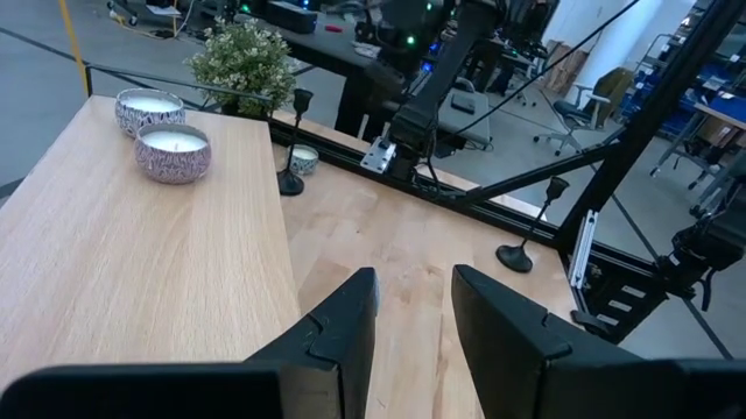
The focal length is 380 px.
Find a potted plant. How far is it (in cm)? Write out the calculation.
Position in the image: (241, 64)
Edge pixels: (209, 84), (285, 44)
Apparent size = sqrt((285 - 209)^2 + (84 - 44)^2) = 86 px
Physical size: about 14.6 cm
Depth = focal length * physical size / apparent size = 380 * 14.6 / 86 = 64.5 cm
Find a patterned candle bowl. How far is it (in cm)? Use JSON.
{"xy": [171, 144], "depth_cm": 33.5}
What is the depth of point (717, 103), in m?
4.519
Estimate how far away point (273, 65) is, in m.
0.633
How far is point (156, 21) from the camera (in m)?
3.765
